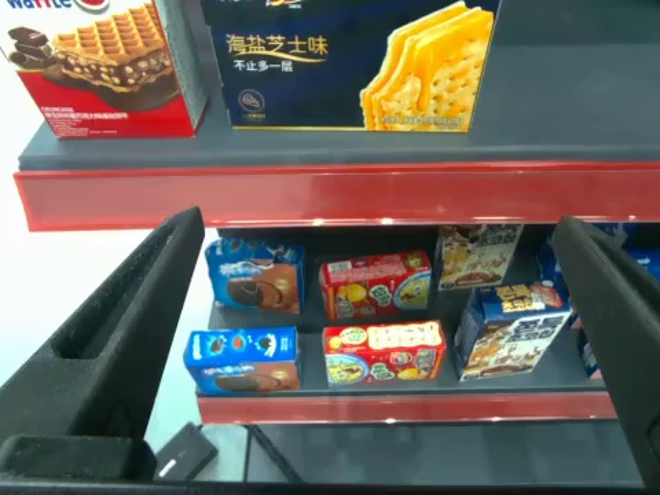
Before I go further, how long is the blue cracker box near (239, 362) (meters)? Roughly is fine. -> 0.13 m
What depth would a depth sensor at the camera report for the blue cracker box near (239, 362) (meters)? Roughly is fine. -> 0.53 m
